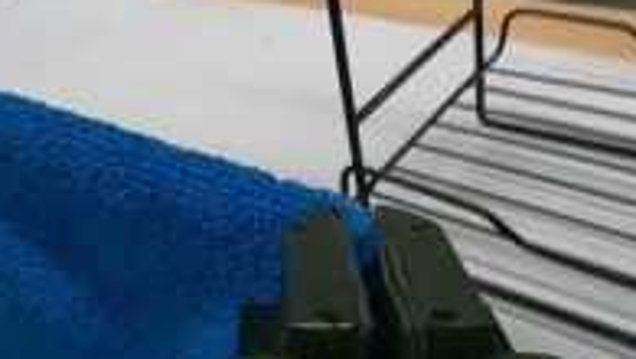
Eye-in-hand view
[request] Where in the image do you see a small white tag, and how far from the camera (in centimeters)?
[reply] I'd need a view that shows the small white tag, and this one doesn't.
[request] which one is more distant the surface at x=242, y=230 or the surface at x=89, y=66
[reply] the surface at x=89, y=66
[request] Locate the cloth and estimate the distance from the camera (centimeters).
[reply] x=76, y=301, 15.2 centimeters
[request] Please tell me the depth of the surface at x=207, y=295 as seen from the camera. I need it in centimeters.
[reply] 12.1 centimeters
